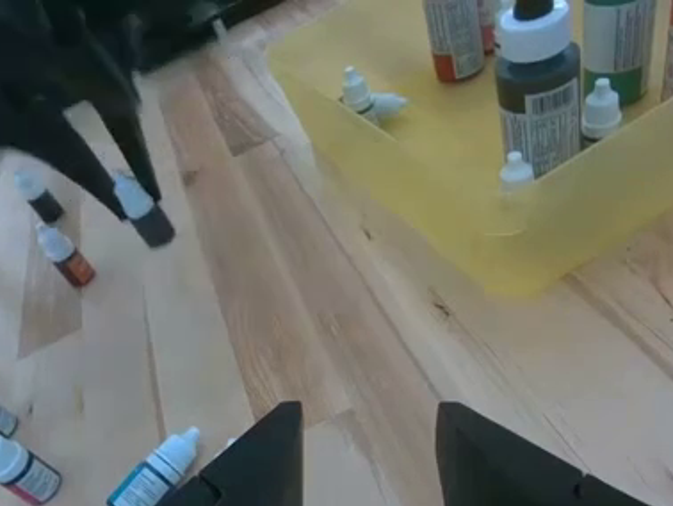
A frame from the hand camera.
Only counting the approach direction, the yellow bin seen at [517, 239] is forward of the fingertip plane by 13 cm.
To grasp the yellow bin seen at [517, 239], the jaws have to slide right.
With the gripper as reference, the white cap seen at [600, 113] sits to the right.
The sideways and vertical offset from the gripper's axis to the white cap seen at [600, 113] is 12 cm to the right and 5 cm up.
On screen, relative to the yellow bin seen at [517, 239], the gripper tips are lower.
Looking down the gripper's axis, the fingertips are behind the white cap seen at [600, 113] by 19 cm.
